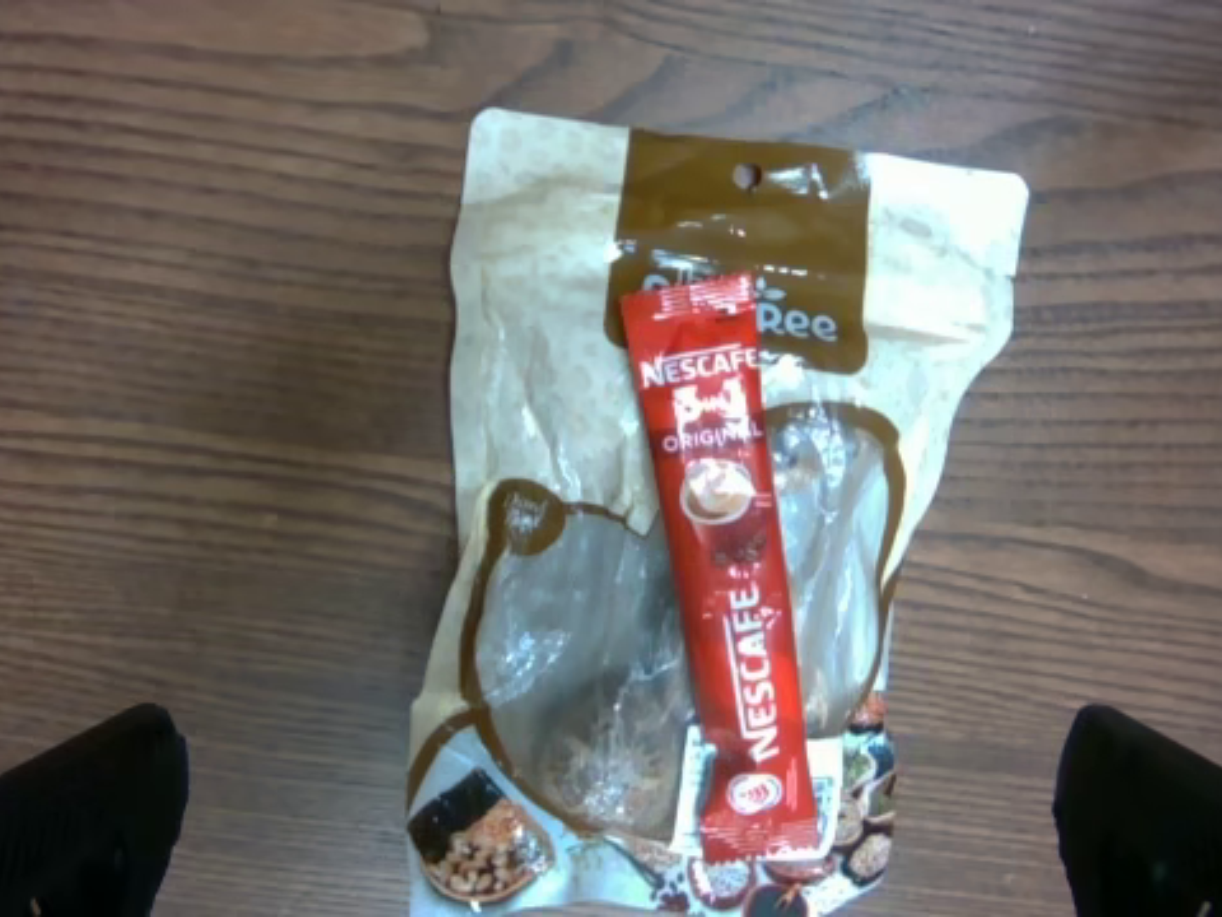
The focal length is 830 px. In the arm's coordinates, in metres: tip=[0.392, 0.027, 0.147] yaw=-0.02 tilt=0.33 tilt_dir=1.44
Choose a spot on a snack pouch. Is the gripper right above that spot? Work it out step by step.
Snack pouch: pixel (561, 788)
Spot straight below the gripper: (585, 521)
Gap right in the image ~ -0.007 m
Gap up in the image ~ -0.074 m
Image right, in the arm's axes = (cos(yaw), sin(yaw)) = (cos(-0.02), sin(-0.02)) = (1.000, -0.020)
Image up, in the arm's axes = (-sin(yaw), cos(yaw)) = (0.020, 1.000)
Move = gap right * image right + gap up * image up = -0.007 * (1.000, -0.020) + (-0.074) * (0.020, 1.000) = (-0.008, -0.074) m
New position = tip + move = (0.392, 0.027) + (-0.008, -0.074) = (0.384, -0.047) m
Length of the move = sqrt((-0.008)**2 + (-0.074)**2) = 0.074 m
Lined up (within 0.02 m)? 0.074 >= 0.02, so no
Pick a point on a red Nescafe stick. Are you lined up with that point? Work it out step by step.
Red Nescafe stick: pixel (691, 322)
Spot straight below the gripper: (585, 521)
Gap right in the image ~ 0.025 m
Gap up in the image ~ 0.054 m
Image right, in the arm's axes = (cos(yaw), sin(yaw)) = (cos(-0.02), sin(-0.02)) = (1.000, -0.020)
Image up, in the arm's axes = (-sin(yaw), cos(yaw)) = (0.020, 1.000)
Move = gap right * image right + gap up * image up = 0.025 * (1.000, -0.020) + 0.054 * (0.020, 1.000) = (0.026, 0.053) m
New position = tip + move = (0.392, 0.027) + (0.026, 0.053) = (0.418, 0.080) m
Length of the move = sqrt(0.026**2 + 0.053**2) = 0.059 m
Lined up (within 0.02 m)? 0.059 >= 0.02, so no
